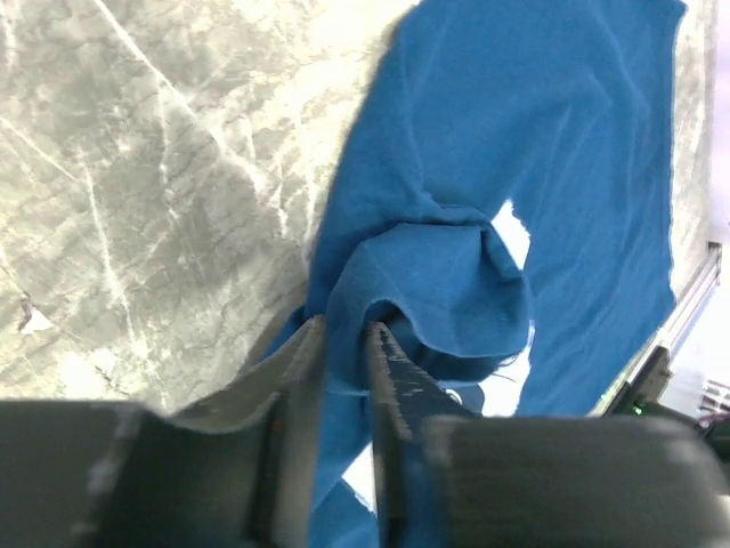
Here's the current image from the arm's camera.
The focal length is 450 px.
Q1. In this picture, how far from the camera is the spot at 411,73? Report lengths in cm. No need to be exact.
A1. 21 cm.

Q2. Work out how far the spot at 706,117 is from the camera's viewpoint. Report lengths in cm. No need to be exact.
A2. 48 cm.

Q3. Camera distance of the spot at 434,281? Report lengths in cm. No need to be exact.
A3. 21 cm.

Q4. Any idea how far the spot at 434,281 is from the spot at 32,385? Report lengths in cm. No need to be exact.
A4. 16 cm.

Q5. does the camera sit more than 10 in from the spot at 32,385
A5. Nope.

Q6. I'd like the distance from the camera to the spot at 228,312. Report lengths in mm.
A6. 187 mm.

